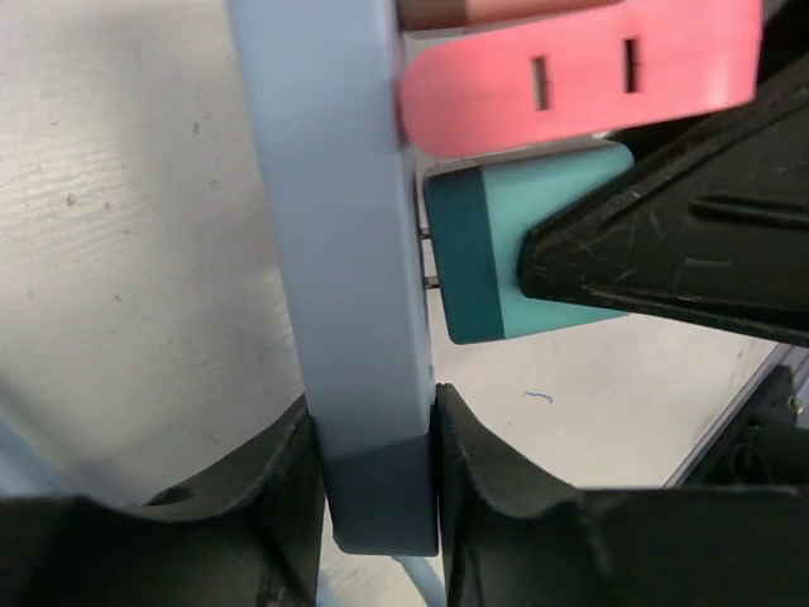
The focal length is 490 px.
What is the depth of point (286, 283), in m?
0.096
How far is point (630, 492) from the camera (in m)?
0.034
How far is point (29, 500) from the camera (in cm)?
3.4
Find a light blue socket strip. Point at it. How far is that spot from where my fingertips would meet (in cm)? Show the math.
Where the fingertips would meet: pixel (385, 389), depth ≈ 14.8 cm
Light blue socket strip: pixel (321, 60), depth ≈ 8.0 cm
Ahead = object depth − fingertip depth = 8.0 − 14.8 = -6.8 cm
Right of the fingertips ≈ -0.7 cm
Down from the fingertips ≈ -6.5 cm
Straight-line distance = √(ahead² + right² + down²) = √((-6.8)² + (-0.7)² + (-6.5)²) = 9.4 cm
